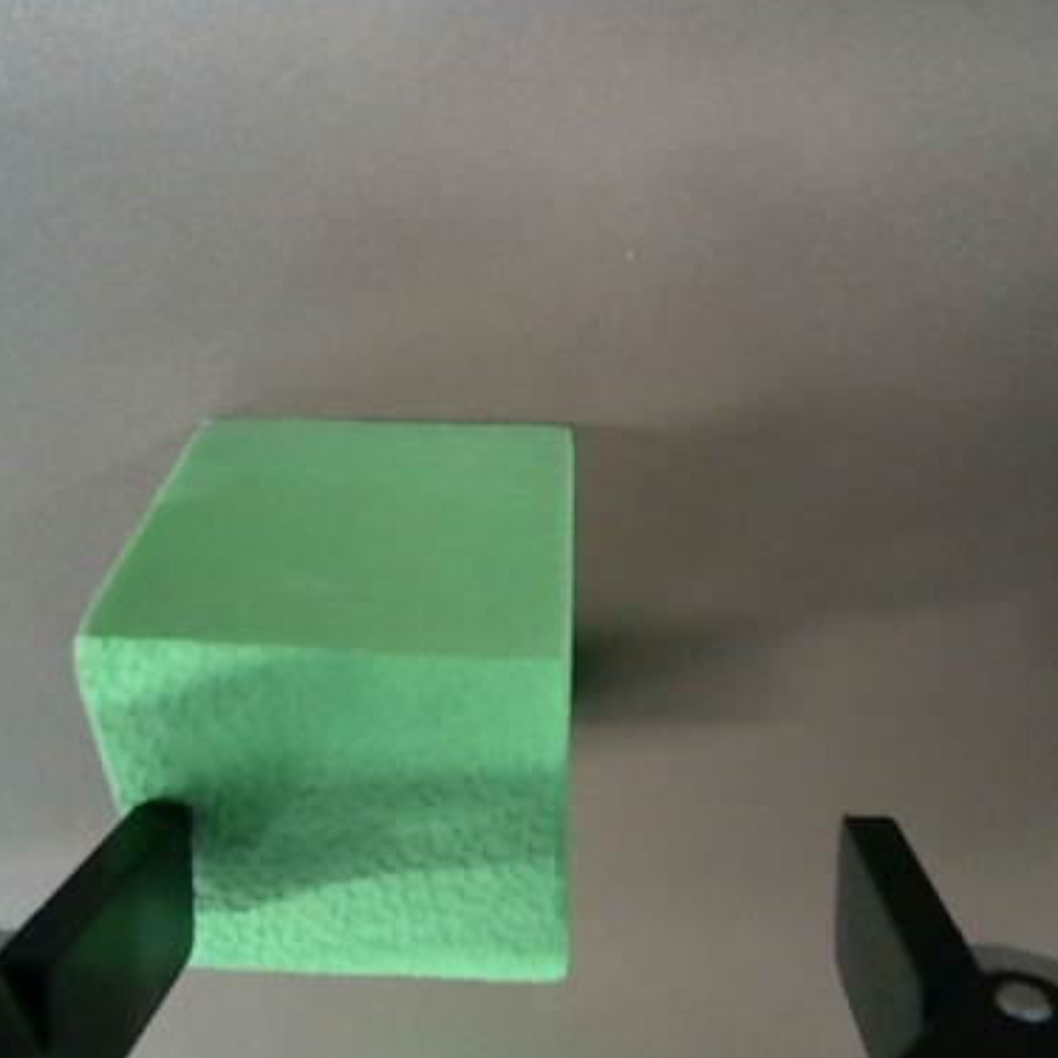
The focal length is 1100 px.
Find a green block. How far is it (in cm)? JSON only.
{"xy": [323, 649], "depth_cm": 12.9}
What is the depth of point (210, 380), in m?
0.17
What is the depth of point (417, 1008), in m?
0.25
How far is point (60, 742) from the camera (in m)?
0.21
